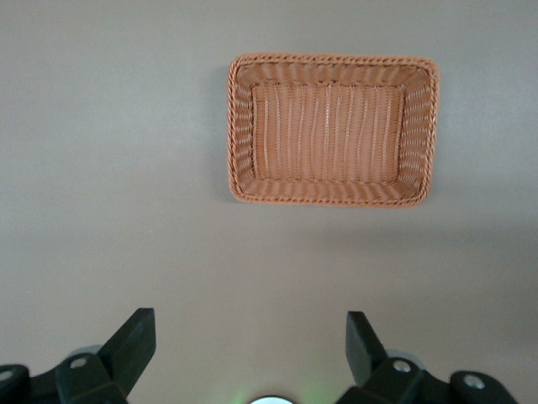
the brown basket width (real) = 24.3 cm
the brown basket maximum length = 34.4 cm
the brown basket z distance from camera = 52.2 cm
